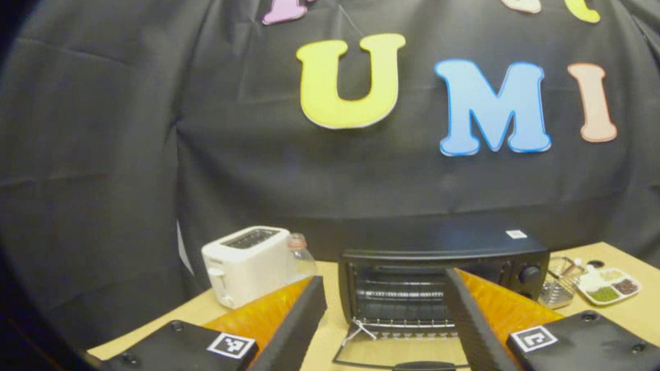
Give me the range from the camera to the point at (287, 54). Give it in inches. Somewhere near 31.6 inches.
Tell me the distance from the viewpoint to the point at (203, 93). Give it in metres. Roughly 0.891 metres from the viewpoint.
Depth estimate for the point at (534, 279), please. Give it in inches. It's 11.7 inches away.
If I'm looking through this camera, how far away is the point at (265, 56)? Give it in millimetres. Looks like 831 millimetres.
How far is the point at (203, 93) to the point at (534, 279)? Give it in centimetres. Close to 115.4 centimetres.
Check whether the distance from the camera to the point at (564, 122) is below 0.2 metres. nope
